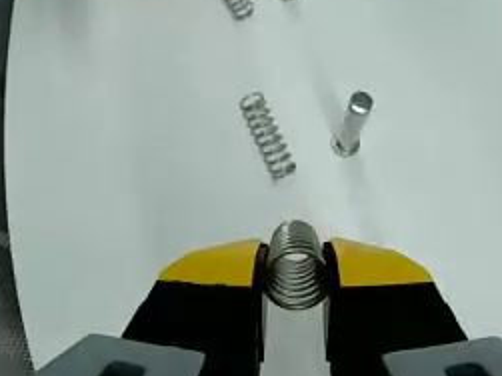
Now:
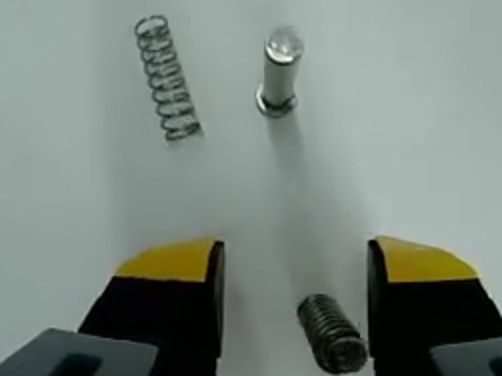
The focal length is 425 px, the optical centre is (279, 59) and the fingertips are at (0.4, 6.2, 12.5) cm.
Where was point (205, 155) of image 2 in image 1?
[299, 187]
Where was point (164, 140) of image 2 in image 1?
[269, 179]
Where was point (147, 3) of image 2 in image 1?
[241, 84]
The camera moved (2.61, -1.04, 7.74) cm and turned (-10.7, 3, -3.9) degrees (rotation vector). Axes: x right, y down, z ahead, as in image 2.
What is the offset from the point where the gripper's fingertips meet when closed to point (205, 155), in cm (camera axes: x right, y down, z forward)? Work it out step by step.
Same point in image 1: (299, 187)
Lens distortion: small
Corrected for the turn = (299, 187) rotated by (10.7, -3, 3.9) degrees = (271, 104)
Parallax in x = 271 - 205 = 66 px
Pixels from centre = 271 - 279 = -8 px
Depth = (focal length · move right - pixels from centre · move ahead) / parallax = (425 · 2.61 - (-8) · 7.74) / 66 = (1109.25 - (-61.92)) / 66 = 1171.17 / 66 = 17.7 cm
Right of the camera ≈ -3.2 cm
Down from the camera ≈ 4.1 cm
Offset = (right, down, depth) - fingertips = (-3.2, 4.1, 17.7) - (0.4, 6.2, 12.5) = (-3.6, -2.1, 5.2) cm
Would closing now pinch that exact spot? no
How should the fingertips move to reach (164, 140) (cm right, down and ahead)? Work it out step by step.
Same point in image 1: (269, 179)
Lens distortion: small
Corrected for the turn = (269, 179) rotated by (10.7, -3, 3.9) degrees = (242, 95)
Parallax in x = 242 - 164 = 78 px
Pixels from centre = 242 - 279 = -37 px
Depth = (focal length · move right - pixels from centre · move ahead) / parallax = (425 · 2.61 - (-37) · 7.74) / 78 = (1109.25 - (-286.38)) / 78 = 1395.63 / 78 = 17.9 cm
Right of the camera ≈ -5.1 cm
Down from the camera ≈ 3.5 cm
Offset = (right, down, depth) - fingertips = (-5.1, 3.5, 17.9) - (0.4, 6.2, 12.5) = (-5.5, -2.7, 5.4) cm
Would closing now pinch that exact spot? no
